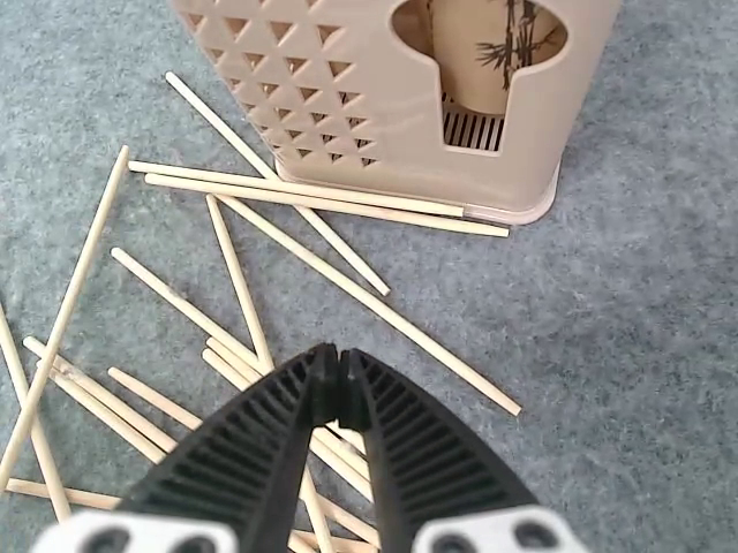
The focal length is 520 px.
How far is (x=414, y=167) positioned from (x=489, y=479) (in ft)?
0.536

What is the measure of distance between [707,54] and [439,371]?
212 mm

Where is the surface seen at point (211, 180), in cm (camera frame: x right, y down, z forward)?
(-9.2, -5.3, 28.3)

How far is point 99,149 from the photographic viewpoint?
30.3 centimetres

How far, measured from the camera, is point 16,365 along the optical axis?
26.3 centimetres

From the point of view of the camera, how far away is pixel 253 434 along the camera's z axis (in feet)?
0.318

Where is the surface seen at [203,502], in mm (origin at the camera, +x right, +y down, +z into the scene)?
(-28, 35, 82)

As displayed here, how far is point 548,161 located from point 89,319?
0.770 ft

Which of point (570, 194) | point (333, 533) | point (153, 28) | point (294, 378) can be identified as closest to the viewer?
point (294, 378)

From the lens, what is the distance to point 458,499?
8.4cm

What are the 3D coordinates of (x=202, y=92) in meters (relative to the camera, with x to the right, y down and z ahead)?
(-0.104, -0.108, 0.306)

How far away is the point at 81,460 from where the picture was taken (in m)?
0.245

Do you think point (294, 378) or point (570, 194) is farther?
point (570, 194)

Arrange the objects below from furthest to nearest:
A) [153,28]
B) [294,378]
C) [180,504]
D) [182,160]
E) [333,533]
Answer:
[153,28], [182,160], [333,533], [294,378], [180,504]

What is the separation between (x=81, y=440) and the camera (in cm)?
24.8

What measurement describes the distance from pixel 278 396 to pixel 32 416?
0.207 m

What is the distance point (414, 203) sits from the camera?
0.256 metres

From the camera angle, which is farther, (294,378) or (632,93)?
(632,93)

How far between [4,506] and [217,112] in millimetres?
227

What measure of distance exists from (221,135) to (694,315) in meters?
0.254

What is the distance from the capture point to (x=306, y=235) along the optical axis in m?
0.266

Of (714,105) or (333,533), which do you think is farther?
(714,105)

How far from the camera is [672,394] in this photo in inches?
8.54
